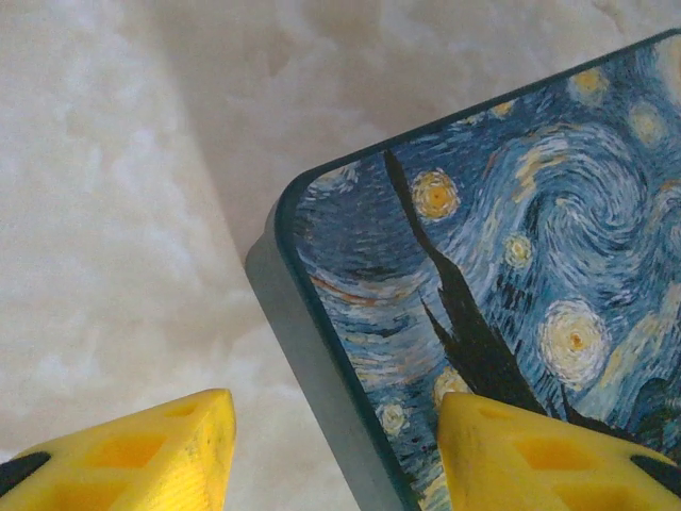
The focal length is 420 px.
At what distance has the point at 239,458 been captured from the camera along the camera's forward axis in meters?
0.149

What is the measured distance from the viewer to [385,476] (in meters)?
0.091

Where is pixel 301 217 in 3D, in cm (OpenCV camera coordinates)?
(-0.7, -0.9, 8.9)

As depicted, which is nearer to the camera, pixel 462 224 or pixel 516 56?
pixel 462 224

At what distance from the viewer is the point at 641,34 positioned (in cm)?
25.8

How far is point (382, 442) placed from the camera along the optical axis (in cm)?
8.9

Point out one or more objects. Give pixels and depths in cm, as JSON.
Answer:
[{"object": "blue painted tin", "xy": [511, 213], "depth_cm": 10.9}]

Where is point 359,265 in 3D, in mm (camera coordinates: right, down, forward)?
(6, 1, 92)

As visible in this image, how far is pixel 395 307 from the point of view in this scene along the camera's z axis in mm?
94

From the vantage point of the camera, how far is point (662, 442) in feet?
0.376

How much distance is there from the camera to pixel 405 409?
3.59 inches

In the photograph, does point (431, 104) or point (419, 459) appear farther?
point (431, 104)

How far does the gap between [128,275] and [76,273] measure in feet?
0.053

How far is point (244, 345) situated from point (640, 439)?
125mm

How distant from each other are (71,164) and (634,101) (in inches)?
7.44

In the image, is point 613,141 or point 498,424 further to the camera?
point 613,141

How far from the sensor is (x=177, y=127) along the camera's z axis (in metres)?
0.159

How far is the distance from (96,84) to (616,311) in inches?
7.35
